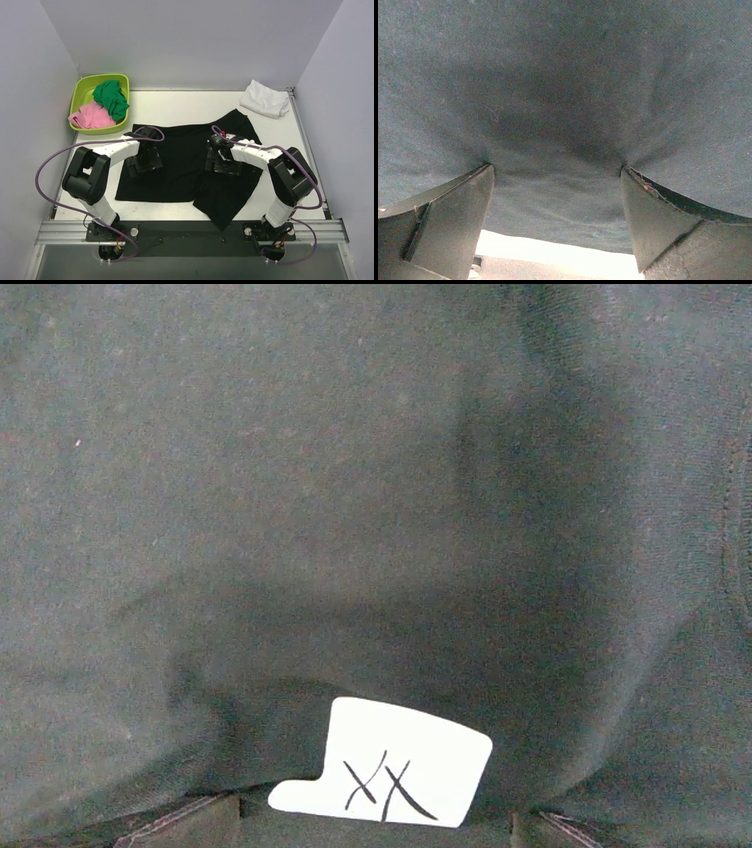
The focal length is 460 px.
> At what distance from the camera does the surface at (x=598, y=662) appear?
Somewhere near 0.128m.
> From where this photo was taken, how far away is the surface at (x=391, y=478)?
It's about 0.127m away.
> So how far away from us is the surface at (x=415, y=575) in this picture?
0.128m or so.
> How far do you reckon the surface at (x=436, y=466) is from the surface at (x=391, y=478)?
Estimated: 0.013m.
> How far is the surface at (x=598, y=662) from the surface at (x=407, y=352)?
Just about 0.100m.
